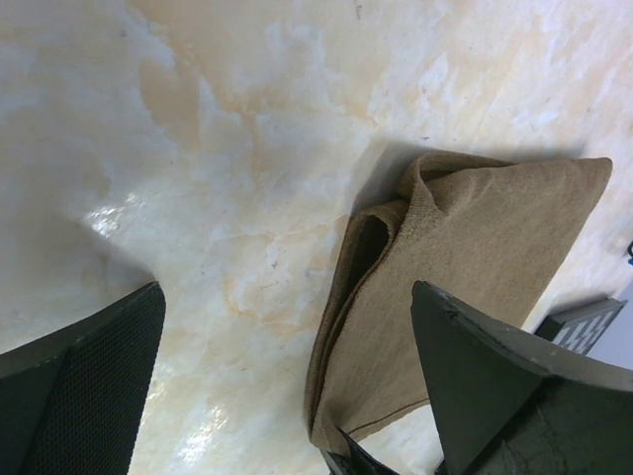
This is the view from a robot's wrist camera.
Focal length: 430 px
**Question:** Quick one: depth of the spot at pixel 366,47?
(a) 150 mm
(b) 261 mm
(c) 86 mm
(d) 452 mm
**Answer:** a

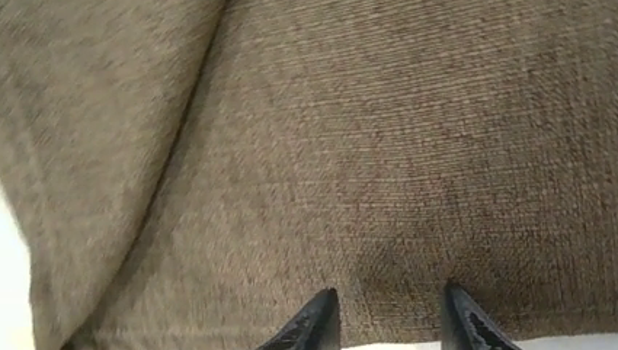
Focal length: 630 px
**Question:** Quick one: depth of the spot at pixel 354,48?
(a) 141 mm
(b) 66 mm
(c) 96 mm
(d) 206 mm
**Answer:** a

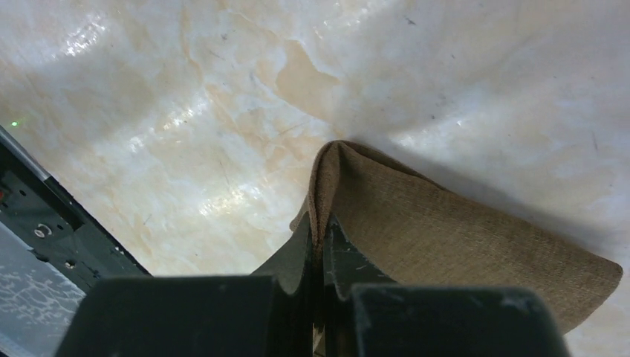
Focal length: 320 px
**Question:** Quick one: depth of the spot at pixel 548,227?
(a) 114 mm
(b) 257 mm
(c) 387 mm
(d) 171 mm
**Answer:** d

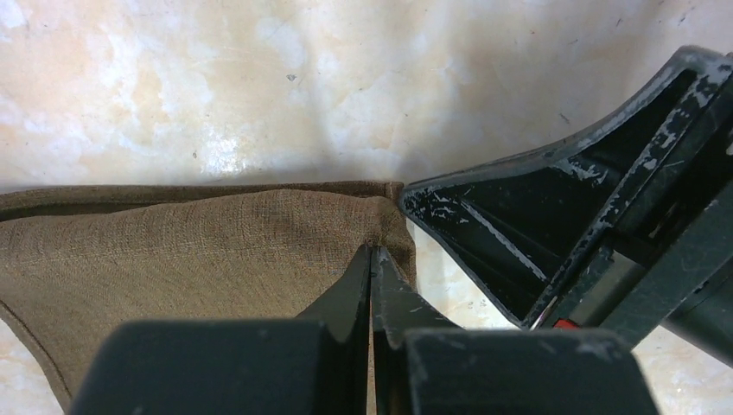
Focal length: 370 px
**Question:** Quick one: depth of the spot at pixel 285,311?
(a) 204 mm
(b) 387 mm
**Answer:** a

